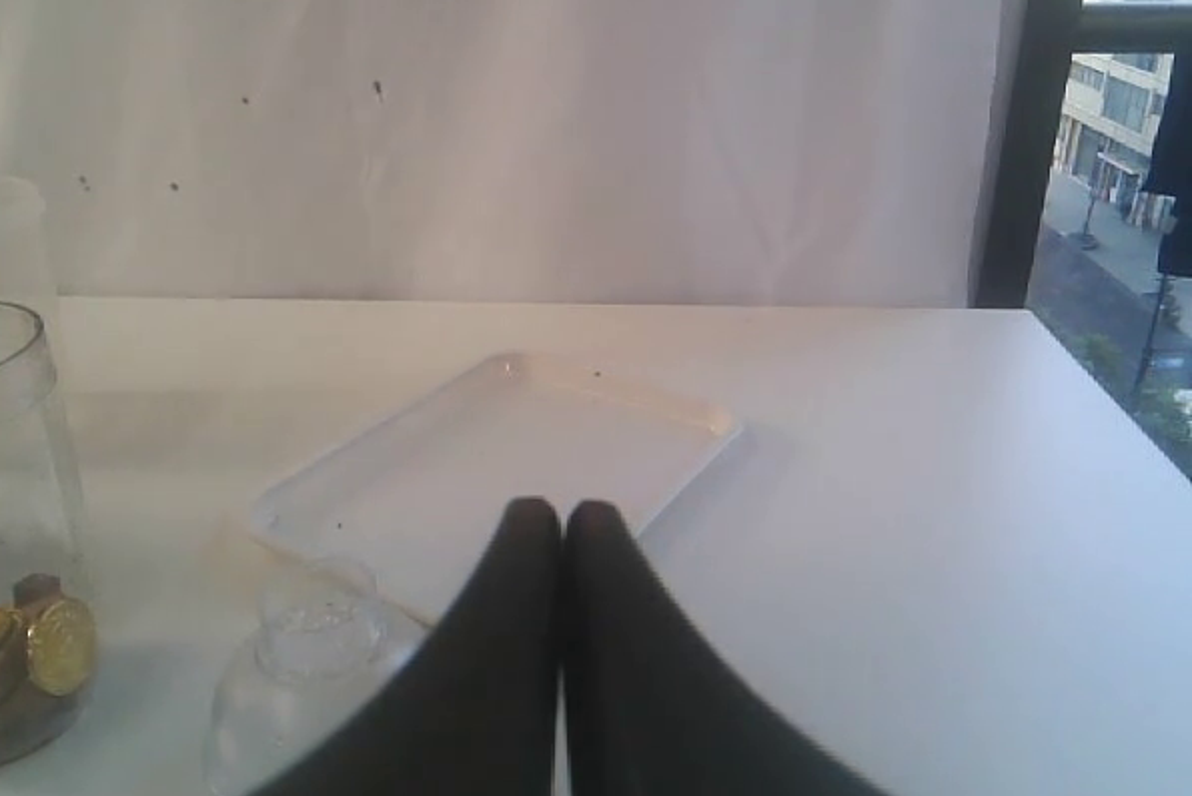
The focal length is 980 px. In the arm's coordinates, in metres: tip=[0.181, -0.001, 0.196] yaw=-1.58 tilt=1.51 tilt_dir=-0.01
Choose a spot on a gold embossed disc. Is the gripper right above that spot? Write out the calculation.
Gold embossed disc: at (59, 638)
Going straight down, the gripper lands: below the picture
Error right in the picture ~ -0.181 m
Error up in the picture ~ 0.189 m
Picture right, in the arm's axes = (cos(yaw), sin(yaw)) = (cos(-1.58), sin(-1.58)) = (-0.009, -1.000)
Picture up, in the arm's axes = (-sin(yaw), cos(yaw)) = (1.000, -0.009)
Move = error right * picture right + error up * picture up = -0.181 * (-0.009, -1.000) + 0.189 * (1.000, -0.009) = (0.191, 0.179) m
Target = tip + move = (0.181, -0.001) + (0.191, 0.179) = (0.372, 0.178) m
Distance to move = sqrt(0.191**2 + 0.179**2) = 0.262 m
Lined up (within 0.02 m)? 0.262 >= 0.02, so no
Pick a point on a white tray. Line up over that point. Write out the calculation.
White tray: at (411, 494)
Going straight down, the gripper lands: below the picture
Error right in the picture ~ -0.076 m
Error up in the picture ~ 0.342 m
Picture right, in the arm's axes = (cos(yaw), sin(yaw)) = (cos(-1.58), sin(-1.58)) = (-0.009, -1.000)
Picture up, in the arm's axes = (-sin(yaw), cos(yaw)) = (1.000, -0.009)
Move = error right * picture right + error up * picture up = -0.076 * (-0.009, -1.000) + 0.342 * (1.000, -0.009) = (0.343, 0.073) m
Target = tip + move = (0.181, -0.001) + (0.343, 0.073) = (0.524, 0.072) m
Distance to move = sqrt(0.343**2 + 0.073**2) = 0.351 m
Lined up before moving (within 0.02 m)? 0.351 >= 0.02, so no
